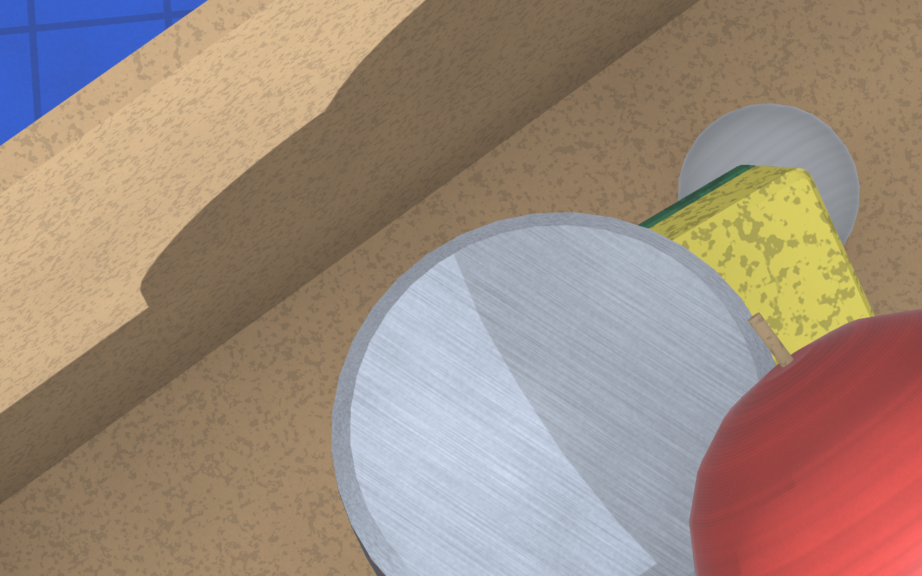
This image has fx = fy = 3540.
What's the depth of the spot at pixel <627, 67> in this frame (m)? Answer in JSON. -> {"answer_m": 0.810}
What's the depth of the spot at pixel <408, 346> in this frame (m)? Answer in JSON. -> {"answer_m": 0.665}
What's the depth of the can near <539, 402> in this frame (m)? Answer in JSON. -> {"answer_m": 0.660}
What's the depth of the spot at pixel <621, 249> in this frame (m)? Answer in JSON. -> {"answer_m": 0.668}
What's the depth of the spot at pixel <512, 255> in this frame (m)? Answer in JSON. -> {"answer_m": 0.669}
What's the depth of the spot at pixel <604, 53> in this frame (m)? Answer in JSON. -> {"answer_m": 0.800}
